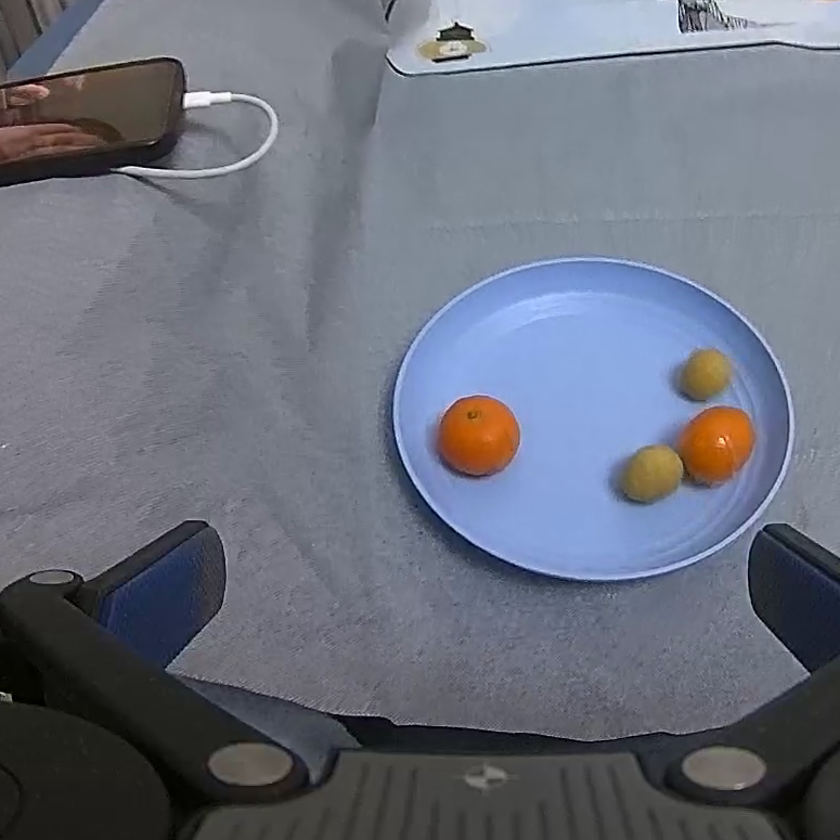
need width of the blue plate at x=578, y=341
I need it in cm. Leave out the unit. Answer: 20.1
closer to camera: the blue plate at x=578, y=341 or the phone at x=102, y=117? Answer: phone
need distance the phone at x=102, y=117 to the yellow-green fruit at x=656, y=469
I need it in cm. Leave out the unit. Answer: 31.1
